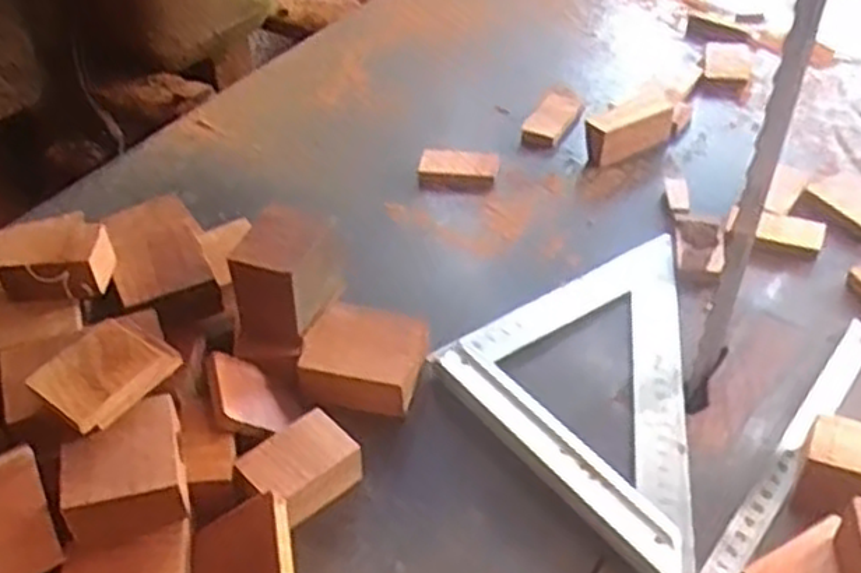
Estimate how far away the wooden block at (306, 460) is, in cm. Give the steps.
Endpoints: (245, 491), (340, 427)
Real size ≈ 5.8 cm
Size in the image = √((340 − 245)² + (491 − 427)²) = 115 px
Focal length ≈ 920 px
Distance from the camera = focal length × real size ÷ size in the image = 920 × 5.8 ÷ 115 = 46.4 cm
